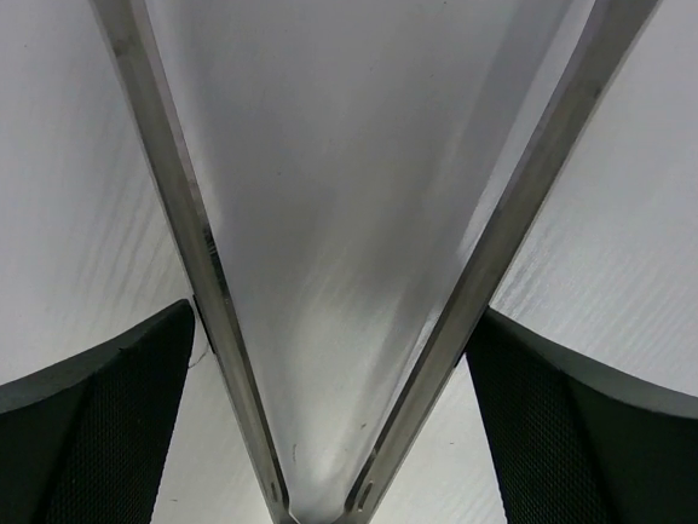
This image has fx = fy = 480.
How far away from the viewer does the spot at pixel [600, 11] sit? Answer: Close to 11.9 centimeters.
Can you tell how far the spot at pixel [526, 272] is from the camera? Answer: About 14.8 centimeters from the camera.
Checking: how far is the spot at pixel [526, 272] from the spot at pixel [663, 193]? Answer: The distance is about 4.4 centimeters.
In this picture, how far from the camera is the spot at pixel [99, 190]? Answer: It's about 13.6 centimeters away.
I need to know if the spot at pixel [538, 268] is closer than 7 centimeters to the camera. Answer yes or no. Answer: no
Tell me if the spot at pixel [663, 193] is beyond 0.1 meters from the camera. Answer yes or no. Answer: yes
